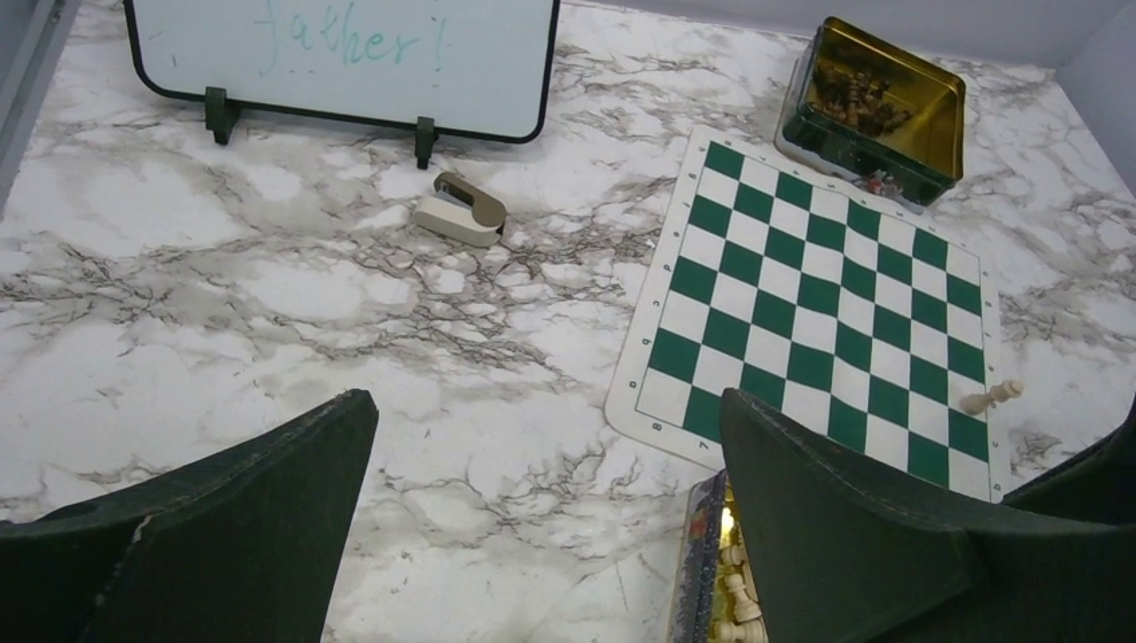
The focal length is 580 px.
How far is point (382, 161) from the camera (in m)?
0.47
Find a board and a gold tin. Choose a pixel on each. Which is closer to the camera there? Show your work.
Board: at (385, 60), depth ≈ 43.4 cm
Gold tin: at (837, 47), depth ≈ 63.5 cm
Depths: 43.4 < 63.5
Closer to the camera: board
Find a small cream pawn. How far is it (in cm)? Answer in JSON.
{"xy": [744, 606], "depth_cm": 35.9}
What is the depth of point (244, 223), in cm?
41.6
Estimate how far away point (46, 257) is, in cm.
37.3
